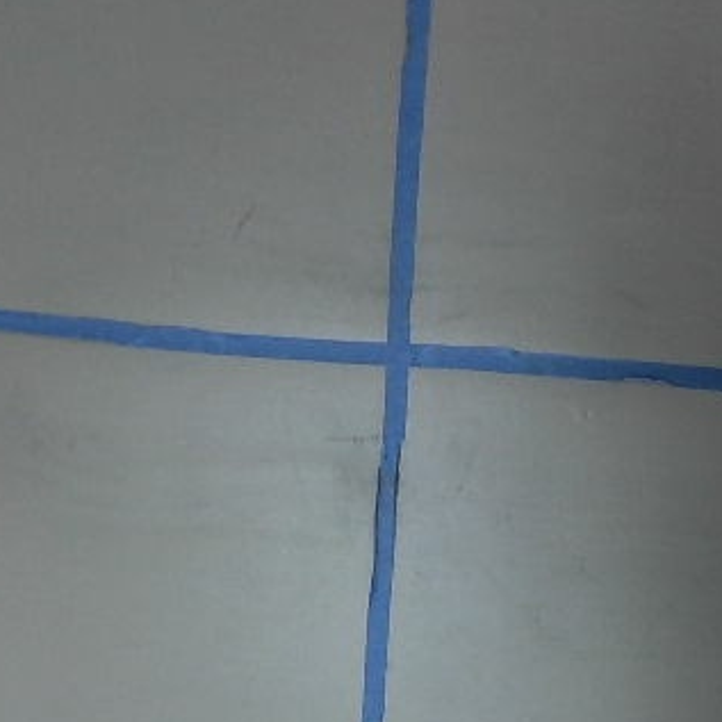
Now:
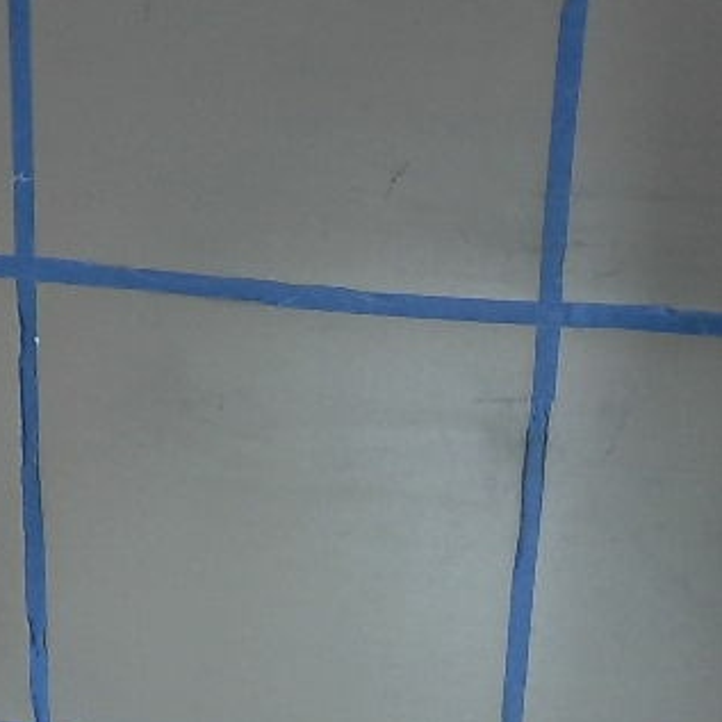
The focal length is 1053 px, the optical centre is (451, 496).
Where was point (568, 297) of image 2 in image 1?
[416, 338]
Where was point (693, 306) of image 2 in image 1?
[536, 348]
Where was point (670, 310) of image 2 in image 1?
[514, 352]
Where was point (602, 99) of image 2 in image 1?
[444, 147]
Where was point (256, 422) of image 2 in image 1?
[108, 461]
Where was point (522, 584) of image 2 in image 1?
[378, 620]
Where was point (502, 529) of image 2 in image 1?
[356, 566]
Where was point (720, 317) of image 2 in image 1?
[562, 359]
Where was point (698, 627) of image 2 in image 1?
[549, 659]
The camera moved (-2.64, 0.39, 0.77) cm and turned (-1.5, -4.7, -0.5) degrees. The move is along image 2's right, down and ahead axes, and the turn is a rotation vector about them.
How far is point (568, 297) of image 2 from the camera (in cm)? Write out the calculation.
Same point in image 1: (416, 338)
Lens distortion: small
Corrected for the turn = (416, 338) rotated by (1.5, 4.7, 0.5) degrees = (504, 310)
Parallax in x = 504 − 568 = -64 px
Pixels from centre = 504 − 451 = 53 px
Depth = (focal length × move right − pixels from centre × move ahead) / parallax = (1053 × (-2.64) − 53 × 0.77) / (-64) = (-2779.92 − 40.81) / (-64) = -2820.73 / (-64) = 44.1 cm
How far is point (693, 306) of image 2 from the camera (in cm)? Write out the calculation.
Same point in image 1: (536, 348)
Lens distortion: small
Corrected for the turn = (536, 348) rotated by (1.5, 4.7, 0.5) degrees = (626, 319)
Parallax in x = 626 − 693 = -67 px
Pixels from centre = 626 − 451 = 175 px
Depth = (focal length × move right − pixels from centre × move ahead) / parallax = (1053 × (-2.64) − 175 × 0.77) / (-67) = (-2779.92 − 134.75) / (-67) = -2914.67 / (-67) = 43.5 cm
